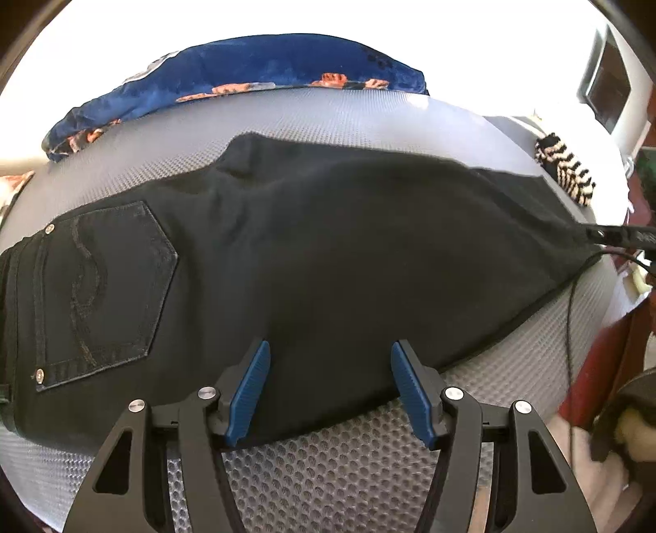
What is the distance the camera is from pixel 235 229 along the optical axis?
154mm

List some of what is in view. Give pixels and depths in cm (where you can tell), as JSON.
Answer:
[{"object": "grey mesh mat", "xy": [349, 463]}, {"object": "back pocket", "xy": [103, 287]}, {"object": "cable", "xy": [570, 315]}, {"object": "blue patterned cloth", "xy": [246, 78], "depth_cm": 31.0}]

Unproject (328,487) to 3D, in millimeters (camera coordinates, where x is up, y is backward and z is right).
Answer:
(-94, -84, -1)

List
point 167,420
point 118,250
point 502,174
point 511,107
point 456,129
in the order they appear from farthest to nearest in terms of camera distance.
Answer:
point 511,107 → point 456,129 → point 502,174 → point 118,250 → point 167,420

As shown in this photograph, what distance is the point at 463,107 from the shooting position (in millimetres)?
569

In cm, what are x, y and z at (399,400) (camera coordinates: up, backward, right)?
(-6.2, -11.2, 3.4)

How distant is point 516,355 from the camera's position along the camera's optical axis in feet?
0.428

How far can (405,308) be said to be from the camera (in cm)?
14.0

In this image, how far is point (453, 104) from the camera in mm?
558

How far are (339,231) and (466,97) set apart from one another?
0.767 m

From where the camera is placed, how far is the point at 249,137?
0.190 m

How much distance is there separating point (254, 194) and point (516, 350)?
21.3 cm

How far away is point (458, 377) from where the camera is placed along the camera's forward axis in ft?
0.397

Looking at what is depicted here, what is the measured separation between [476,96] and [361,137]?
65.8 centimetres

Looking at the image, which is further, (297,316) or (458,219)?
(458,219)

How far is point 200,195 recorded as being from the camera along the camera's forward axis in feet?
0.511

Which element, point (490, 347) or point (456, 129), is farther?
point (456, 129)
